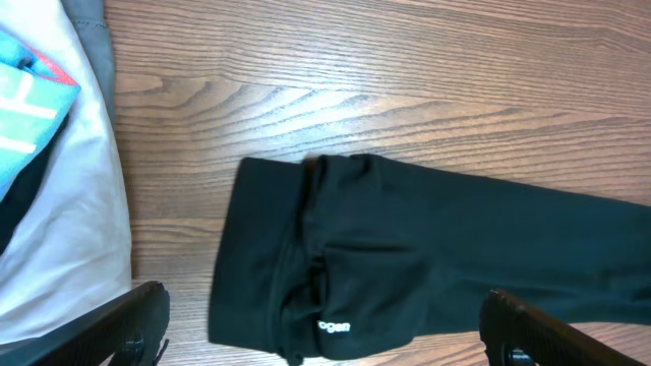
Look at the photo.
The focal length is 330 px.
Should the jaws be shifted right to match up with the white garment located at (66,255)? no
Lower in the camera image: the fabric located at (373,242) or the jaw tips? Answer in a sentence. The jaw tips are lower in the camera image.
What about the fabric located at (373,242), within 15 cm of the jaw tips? no
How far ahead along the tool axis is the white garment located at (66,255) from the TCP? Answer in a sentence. Looking down the gripper's axis, the fingertips are behind the white garment located at (66,255) by 0.109 m.
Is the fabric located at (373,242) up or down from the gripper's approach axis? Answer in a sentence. In gripper coordinates, the vertical direction toward the fabric located at (373,242) is down.
